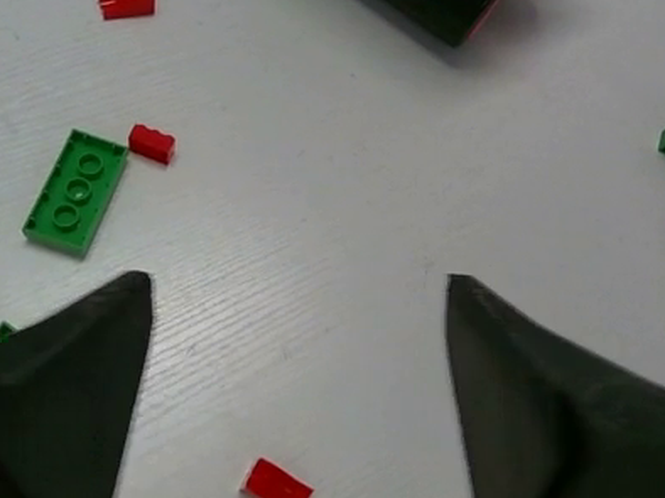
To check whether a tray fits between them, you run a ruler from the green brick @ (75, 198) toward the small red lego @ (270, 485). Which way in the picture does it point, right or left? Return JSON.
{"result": "right"}
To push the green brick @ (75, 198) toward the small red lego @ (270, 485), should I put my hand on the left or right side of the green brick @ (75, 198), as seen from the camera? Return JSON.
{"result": "left"}
